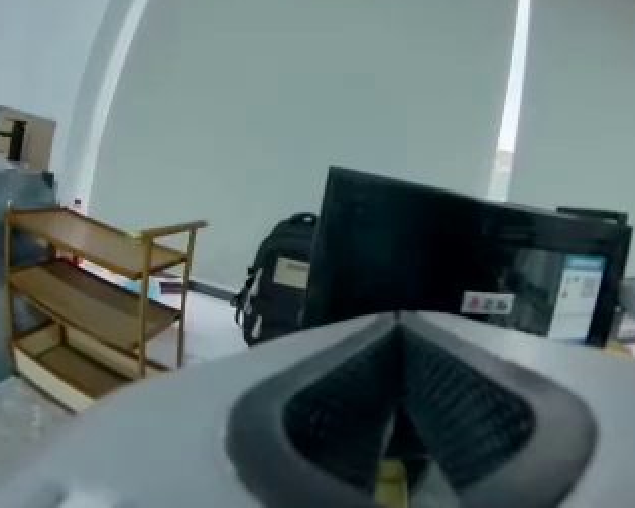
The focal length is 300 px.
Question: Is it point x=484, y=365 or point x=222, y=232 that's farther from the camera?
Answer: point x=222, y=232

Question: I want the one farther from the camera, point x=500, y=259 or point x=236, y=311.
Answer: point x=236, y=311

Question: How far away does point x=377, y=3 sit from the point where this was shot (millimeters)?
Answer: 1001 mm

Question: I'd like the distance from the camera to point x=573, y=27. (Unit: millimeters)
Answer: 841 mm

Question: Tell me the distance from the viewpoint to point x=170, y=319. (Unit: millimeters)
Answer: 1182 mm

